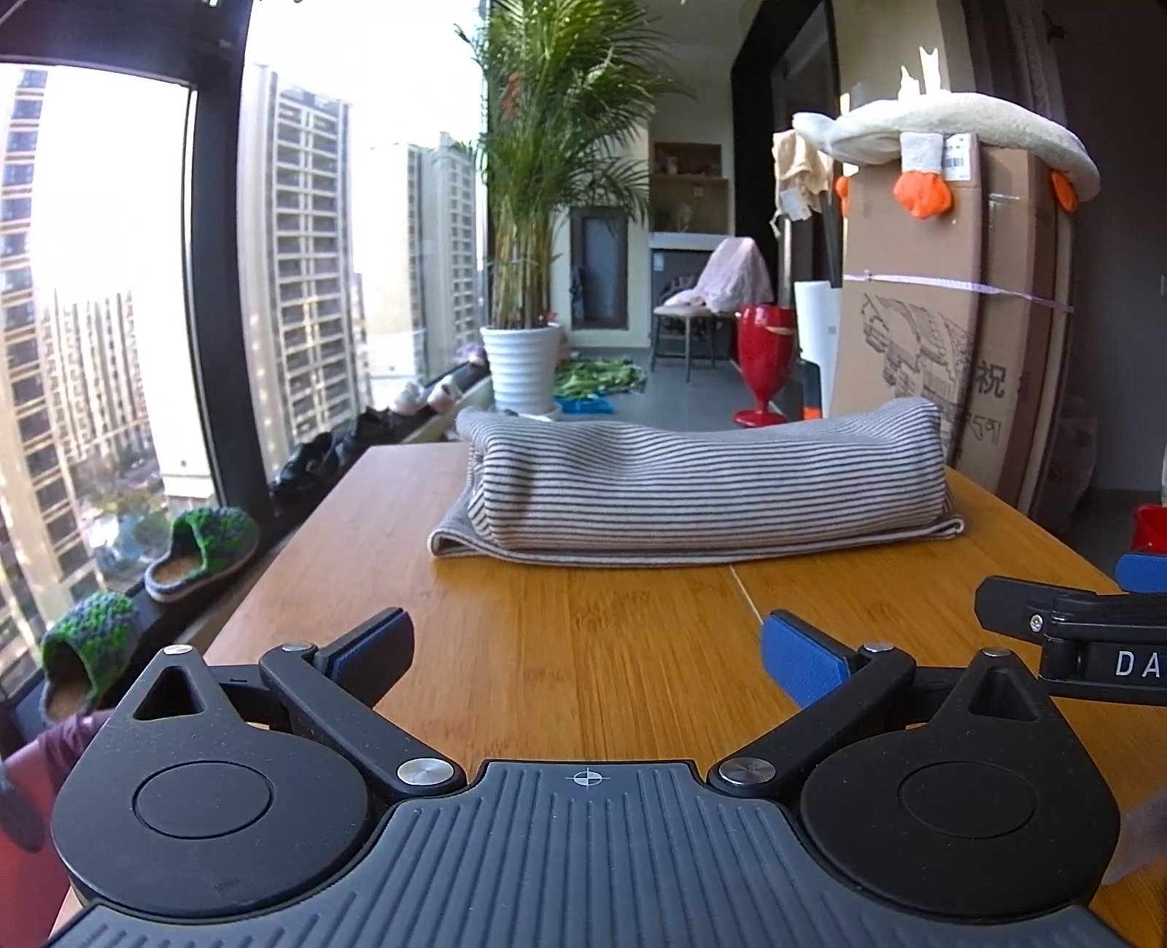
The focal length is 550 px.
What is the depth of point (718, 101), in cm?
335.0
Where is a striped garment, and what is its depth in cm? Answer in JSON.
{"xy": [694, 488], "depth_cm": 27.6}
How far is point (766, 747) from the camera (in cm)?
6.6
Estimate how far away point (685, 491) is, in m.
0.28
